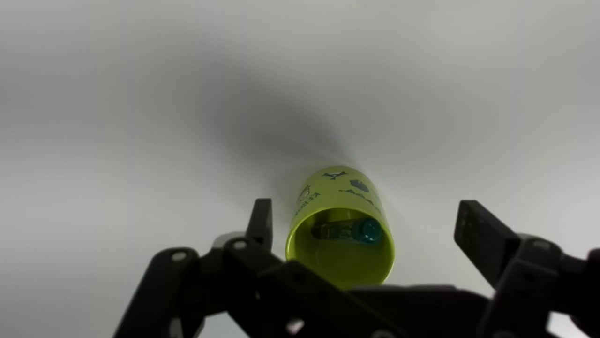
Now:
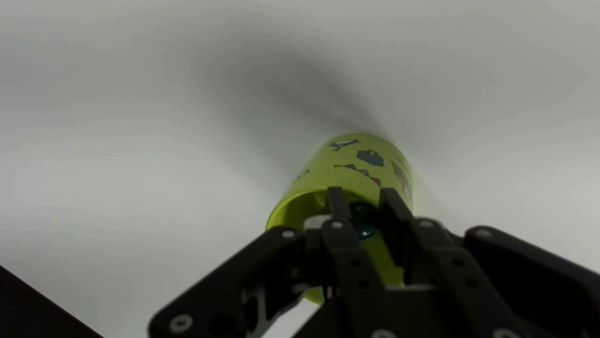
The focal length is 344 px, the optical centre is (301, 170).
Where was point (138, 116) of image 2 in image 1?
[119, 174]
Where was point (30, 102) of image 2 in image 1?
[5, 168]
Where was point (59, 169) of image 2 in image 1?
[30, 228]
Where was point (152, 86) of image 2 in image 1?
[133, 149]
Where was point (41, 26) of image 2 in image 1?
[26, 102]
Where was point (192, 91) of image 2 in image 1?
[171, 151]
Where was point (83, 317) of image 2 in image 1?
out of view
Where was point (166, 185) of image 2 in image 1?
[143, 232]
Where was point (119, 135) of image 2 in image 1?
[99, 192]
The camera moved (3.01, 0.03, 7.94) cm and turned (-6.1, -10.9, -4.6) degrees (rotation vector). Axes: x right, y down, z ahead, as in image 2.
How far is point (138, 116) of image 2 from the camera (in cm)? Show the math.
Match in image 1: (119, 174)
Lens distortion: small
With the camera's turn undone = (119, 174) rotated by (6.1, 10.9, 4.6) degrees = (197, 127)
Parallax in x = 197 − 138 = 59 px
Pixels from centre = 197 − 301 = -104 px
Depth = (focal length × move right − pixels from centre × move ahead) ÷ parallax = (344 × 3.01 − (-104) × 7.94) ÷ 59 = (1035.44 − (-825.76)) ÷ 59 = 1861.2 ÷ 59 = 31.5 cm
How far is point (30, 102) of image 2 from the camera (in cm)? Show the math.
Match in image 1: (5, 168)
Lens distortion: small
With the camera's turn undone = (5, 168) rotated by (6.1, 10.9, 4.6) degrees = (104, 115)
Parallax in x = 104 − 30 = 74 px
Pixels from centre = 104 − 301 = -197 px
Depth = (focal length × move right − pixels from centre × move ahead) ÷ parallax = (344 × 3.01 − (-197) × 7.94) ÷ 74 = (1035.44 − (-1564.18)) ÷ 74 = 2599.62 ÷ 74 = 35.1 cm
